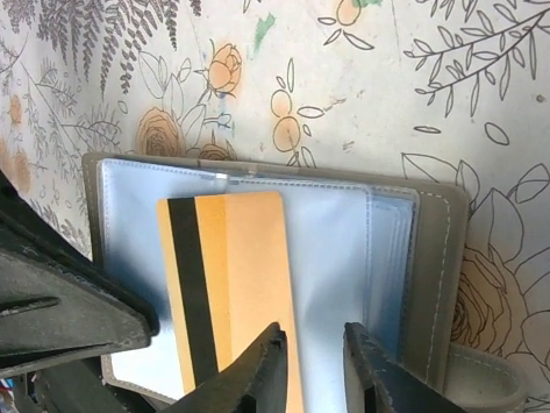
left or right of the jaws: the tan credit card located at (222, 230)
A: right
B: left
B
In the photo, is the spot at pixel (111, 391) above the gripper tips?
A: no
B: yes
A
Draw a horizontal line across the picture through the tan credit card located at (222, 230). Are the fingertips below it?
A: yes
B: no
A
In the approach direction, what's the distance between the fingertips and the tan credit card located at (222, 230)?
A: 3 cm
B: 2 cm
A
